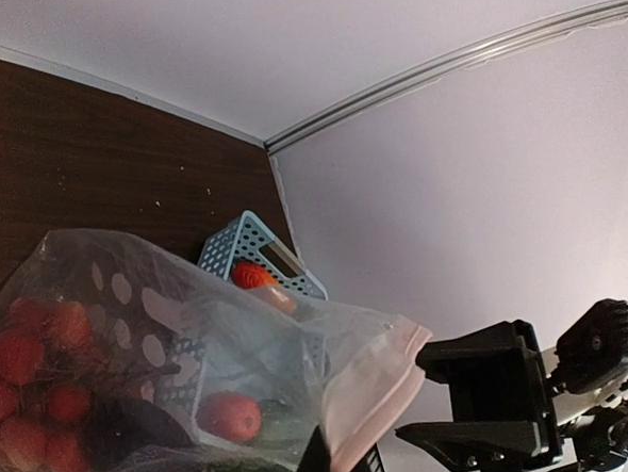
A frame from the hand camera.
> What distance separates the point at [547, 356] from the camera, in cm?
Maybe 20.2 centimetres.
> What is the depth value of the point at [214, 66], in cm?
Roughly 49.1 centimetres.
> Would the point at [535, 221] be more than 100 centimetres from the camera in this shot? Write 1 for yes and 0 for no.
0
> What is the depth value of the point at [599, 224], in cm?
I'd say 50.9 centimetres.
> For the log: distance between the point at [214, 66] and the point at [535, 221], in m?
roughly 0.603 metres
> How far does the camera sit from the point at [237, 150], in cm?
About 65.2 centimetres from the camera.
